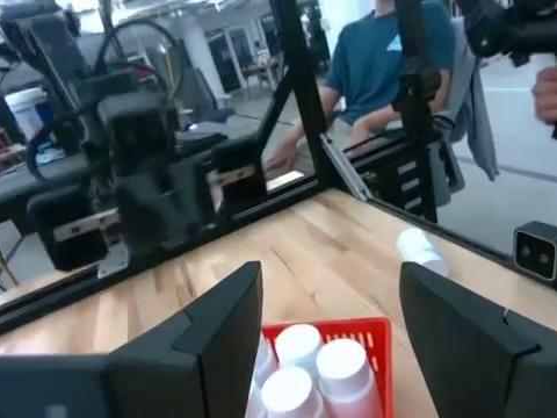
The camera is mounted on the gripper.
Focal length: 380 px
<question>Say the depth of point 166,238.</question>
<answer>0.290 meters.</answer>
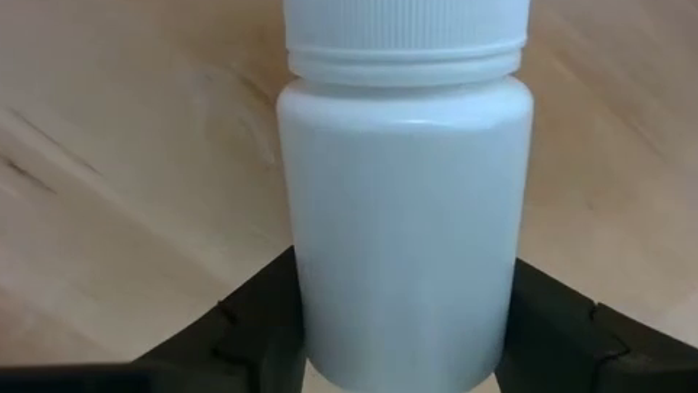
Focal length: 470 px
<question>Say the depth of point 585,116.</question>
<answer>0.094 meters.</answer>
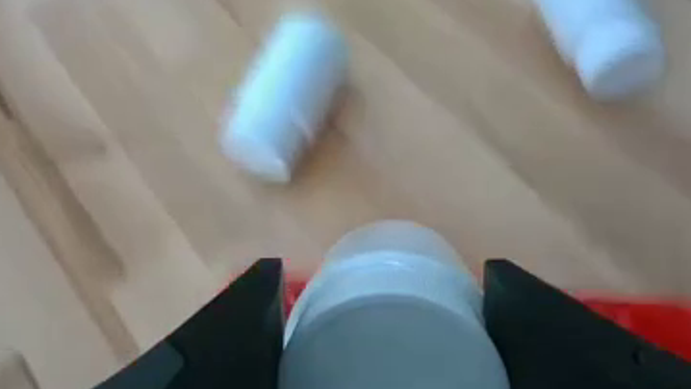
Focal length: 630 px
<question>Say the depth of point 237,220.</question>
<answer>0.287 meters.</answer>
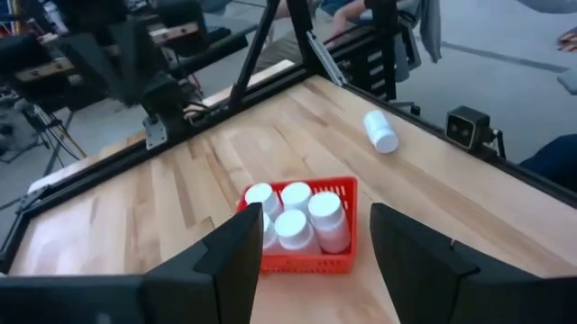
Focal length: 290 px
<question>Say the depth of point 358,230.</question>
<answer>0.368 meters.</answer>
